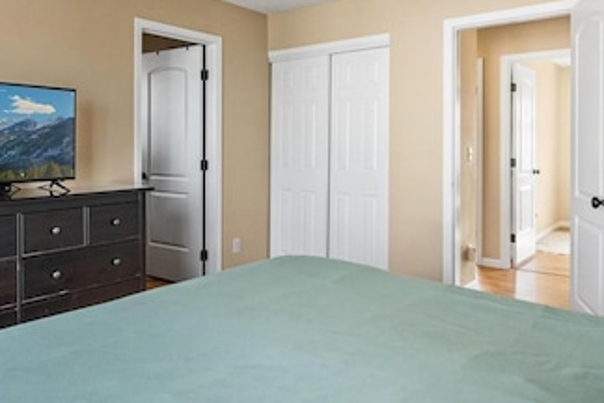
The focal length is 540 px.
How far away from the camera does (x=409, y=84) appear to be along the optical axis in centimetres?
413

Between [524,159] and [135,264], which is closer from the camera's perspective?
[135,264]

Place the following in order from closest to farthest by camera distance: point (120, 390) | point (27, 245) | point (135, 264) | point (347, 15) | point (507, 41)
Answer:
point (120, 390) < point (27, 245) < point (135, 264) < point (347, 15) < point (507, 41)

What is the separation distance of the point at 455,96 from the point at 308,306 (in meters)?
2.74

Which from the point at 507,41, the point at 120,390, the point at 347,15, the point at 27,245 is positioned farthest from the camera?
the point at 507,41

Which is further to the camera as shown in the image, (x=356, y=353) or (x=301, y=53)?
(x=301, y=53)

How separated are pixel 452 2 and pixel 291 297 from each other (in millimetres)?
2933

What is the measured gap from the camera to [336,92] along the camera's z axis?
15.0 ft

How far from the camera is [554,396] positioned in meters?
1.19

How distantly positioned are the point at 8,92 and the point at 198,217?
7.01 ft

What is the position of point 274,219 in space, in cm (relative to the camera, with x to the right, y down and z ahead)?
(-27, 15, 501)

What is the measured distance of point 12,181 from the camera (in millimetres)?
2598

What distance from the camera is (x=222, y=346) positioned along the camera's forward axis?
1360mm

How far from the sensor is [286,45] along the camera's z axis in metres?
4.73

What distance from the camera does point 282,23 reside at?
4735mm

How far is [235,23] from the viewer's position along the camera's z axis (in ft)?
14.6

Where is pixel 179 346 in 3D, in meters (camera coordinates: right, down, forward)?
(-0.31, 0.35, 1.35)

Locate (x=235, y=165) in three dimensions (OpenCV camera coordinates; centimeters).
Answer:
(-59, -32, 459)

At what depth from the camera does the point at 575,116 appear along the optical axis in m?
3.52

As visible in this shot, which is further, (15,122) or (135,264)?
(135,264)

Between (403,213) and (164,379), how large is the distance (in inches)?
130

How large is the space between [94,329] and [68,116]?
1.82m

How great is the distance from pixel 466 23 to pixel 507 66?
182 cm
